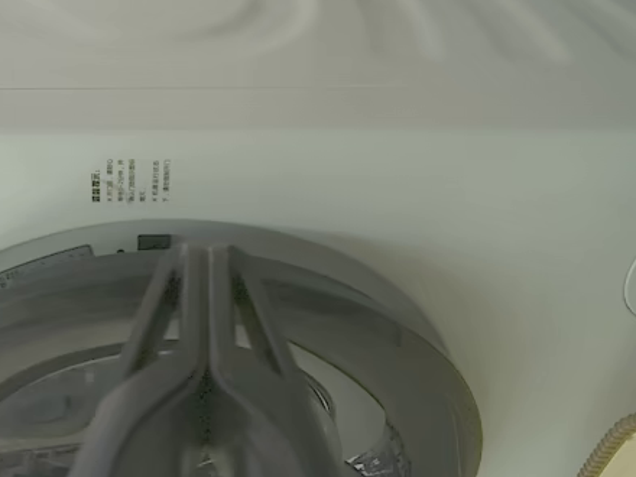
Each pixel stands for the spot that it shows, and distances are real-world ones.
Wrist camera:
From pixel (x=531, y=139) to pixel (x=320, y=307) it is 16.1 centimetres.
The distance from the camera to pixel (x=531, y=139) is 45.3 centimetres.
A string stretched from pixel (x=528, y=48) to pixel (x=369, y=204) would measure 20.2 centimetres.
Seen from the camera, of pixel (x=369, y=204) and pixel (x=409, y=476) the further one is pixel (x=409, y=476).
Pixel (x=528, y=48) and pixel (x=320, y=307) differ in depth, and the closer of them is pixel (x=320, y=307).
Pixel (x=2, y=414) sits 47.0 centimetres from the camera.
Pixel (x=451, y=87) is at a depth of 48.4 centimetres.
